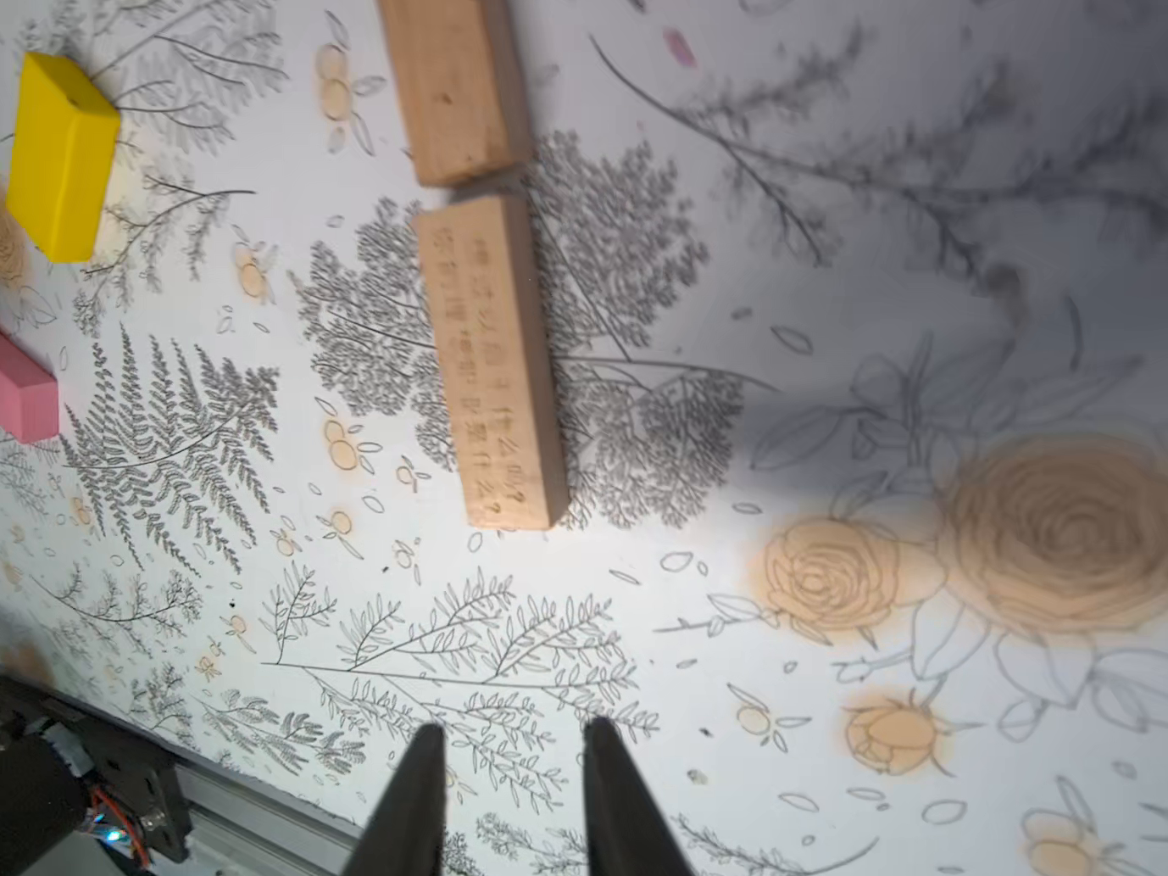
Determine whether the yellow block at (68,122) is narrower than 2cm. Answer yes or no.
No.
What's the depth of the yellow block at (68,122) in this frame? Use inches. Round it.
Roughly 7in.
